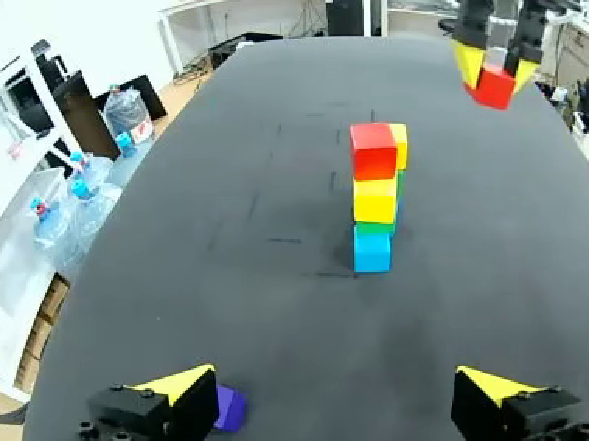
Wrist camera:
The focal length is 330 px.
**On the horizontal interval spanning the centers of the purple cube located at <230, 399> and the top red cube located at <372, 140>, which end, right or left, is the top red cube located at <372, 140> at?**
Right

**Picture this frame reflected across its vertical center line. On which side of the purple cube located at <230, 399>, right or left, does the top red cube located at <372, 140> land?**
Left

